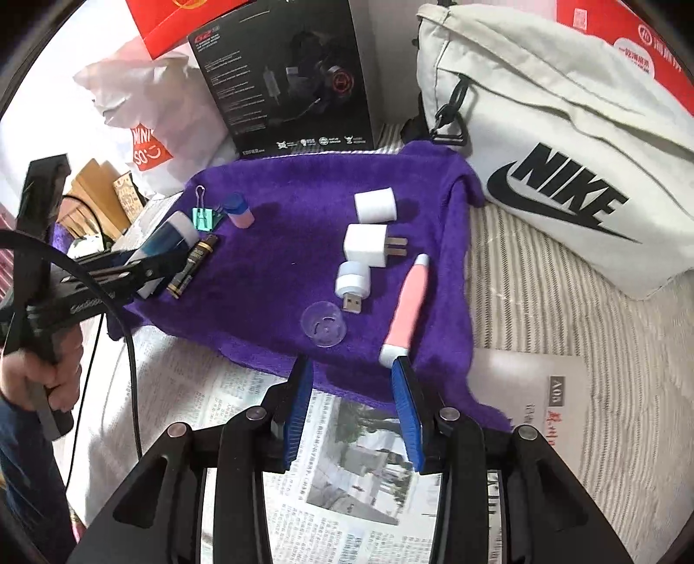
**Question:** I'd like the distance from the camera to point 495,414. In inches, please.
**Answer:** About 5 inches.

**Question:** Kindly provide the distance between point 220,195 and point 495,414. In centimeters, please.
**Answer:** About 36 centimeters.

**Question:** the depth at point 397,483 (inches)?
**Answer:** About 5 inches.

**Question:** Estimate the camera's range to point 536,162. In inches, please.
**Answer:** About 6 inches.

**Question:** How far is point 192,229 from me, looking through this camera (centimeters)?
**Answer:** About 20 centimeters.

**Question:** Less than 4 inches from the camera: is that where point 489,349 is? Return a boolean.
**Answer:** False

